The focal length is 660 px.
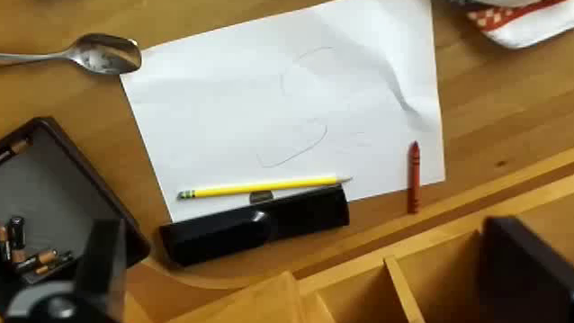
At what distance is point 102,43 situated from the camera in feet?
1.819

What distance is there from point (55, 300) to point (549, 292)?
3.76 inches

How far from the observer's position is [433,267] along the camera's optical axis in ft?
1.777

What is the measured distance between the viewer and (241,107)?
2.059ft

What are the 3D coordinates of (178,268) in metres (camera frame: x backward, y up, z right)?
(-0.711, -0.117, -0.119)

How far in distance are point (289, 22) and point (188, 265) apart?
28.7 cm

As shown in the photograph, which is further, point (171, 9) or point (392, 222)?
point (392, 222)

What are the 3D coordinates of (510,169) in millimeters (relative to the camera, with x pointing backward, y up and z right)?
(-710, -8, 221)

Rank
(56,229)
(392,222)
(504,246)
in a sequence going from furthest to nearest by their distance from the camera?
(392,222), (56,229), (504,246)

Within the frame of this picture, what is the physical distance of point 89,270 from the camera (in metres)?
0.126

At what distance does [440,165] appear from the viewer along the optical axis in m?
0.695

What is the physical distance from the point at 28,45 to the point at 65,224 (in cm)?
19.2

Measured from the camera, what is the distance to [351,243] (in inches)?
28.51

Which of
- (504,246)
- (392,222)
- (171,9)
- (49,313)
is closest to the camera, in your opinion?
(49,313)

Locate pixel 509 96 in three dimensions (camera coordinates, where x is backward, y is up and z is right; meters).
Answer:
(-0.663, 0.061, 0.205)

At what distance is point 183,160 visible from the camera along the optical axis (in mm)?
654

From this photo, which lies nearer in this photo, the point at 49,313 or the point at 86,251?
the point at 49,313

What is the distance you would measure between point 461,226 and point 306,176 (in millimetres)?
192

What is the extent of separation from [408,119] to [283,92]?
0.125 metres

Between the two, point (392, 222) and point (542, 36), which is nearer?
point (542, 36)

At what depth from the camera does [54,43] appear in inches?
22.18

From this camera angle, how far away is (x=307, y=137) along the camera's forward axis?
656 millimetres

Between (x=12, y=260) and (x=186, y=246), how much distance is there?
7.15 inches
